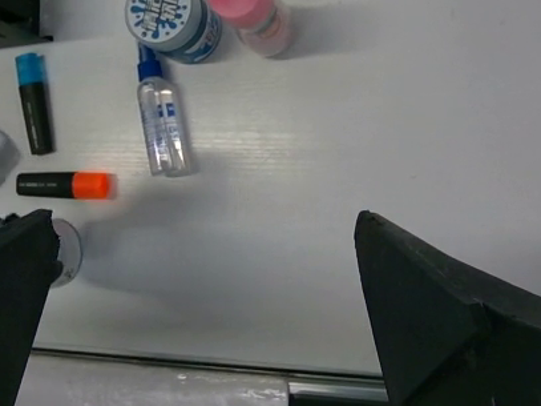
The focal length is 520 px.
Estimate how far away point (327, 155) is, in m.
0.452
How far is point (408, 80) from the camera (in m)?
0.435
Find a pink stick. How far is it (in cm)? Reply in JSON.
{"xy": [249, 7], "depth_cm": 35.3}
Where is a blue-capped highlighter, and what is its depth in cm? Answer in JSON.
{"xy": [33, 103], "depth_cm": 53.3}
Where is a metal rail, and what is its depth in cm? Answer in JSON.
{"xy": [186, 366], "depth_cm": 48.3}
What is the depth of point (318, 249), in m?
0.451
